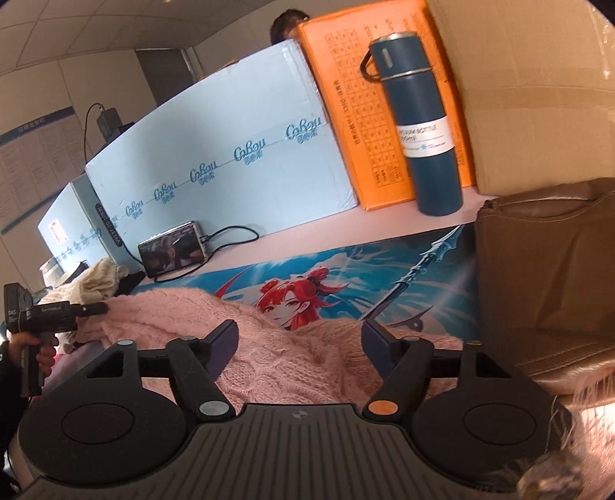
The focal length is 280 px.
Input: Guess how far the orange box is from the lens. (in inches)
Output: About 13.3 inches
Input: Can you see a dark blue flask? True or false?
Output: True
Input: Do you have the blue printed desk mat in sight? True or false?
Output: True
